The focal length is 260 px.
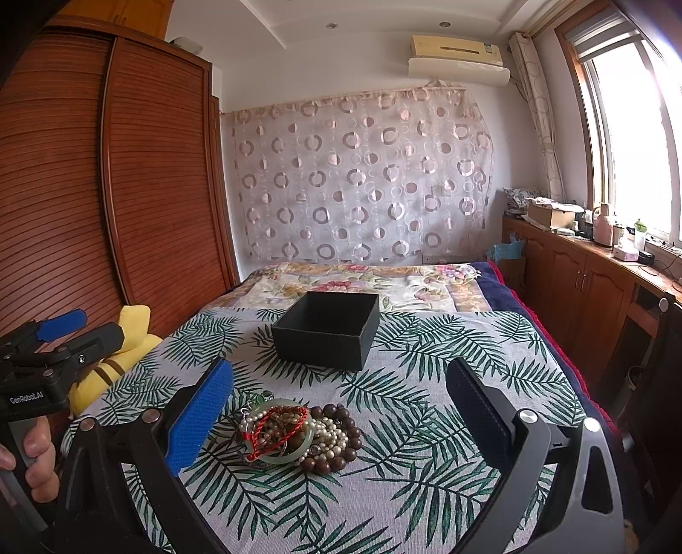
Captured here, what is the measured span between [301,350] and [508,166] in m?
2.329

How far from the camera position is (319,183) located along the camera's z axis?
2.089 m

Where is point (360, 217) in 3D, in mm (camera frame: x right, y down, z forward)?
(172, -585, 2150)

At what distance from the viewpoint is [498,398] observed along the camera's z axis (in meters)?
0.072

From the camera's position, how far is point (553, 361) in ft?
0.890

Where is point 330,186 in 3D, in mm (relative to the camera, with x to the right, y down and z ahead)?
(-81, -839, 2088)

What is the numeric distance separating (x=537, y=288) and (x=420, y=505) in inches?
71.04

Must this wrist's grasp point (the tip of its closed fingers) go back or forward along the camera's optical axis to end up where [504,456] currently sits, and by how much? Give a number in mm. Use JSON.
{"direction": "back", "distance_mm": 76}

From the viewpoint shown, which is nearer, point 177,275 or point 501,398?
point 501,398

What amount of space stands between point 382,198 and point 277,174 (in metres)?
0.928

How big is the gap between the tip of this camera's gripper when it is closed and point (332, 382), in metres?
0.208

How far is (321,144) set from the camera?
1960 millimetres

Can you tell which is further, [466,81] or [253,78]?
[253,78]

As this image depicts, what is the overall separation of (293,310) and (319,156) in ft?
6.400

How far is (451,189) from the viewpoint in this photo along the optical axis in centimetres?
191.1

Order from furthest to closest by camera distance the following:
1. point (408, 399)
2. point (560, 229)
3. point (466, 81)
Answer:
point (466, 81), point (560, 229), point (408, 399)

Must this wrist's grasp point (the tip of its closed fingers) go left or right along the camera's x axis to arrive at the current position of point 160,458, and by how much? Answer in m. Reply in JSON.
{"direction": "left", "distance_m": 0.049}

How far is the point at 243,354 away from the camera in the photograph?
1.275ft

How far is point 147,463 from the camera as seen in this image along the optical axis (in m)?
0.043

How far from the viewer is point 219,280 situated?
139.8cm

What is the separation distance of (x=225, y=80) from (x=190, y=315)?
231.0 cm

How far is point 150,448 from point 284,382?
288 millimetres

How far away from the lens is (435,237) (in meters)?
2.090

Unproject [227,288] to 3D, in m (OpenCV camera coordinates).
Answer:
(-0.671, 0.006, 1.472)

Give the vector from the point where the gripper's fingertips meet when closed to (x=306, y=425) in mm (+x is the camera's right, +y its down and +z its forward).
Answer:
(-32, 92, 90)

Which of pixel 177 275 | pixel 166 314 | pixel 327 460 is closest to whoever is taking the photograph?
pixel 327 460
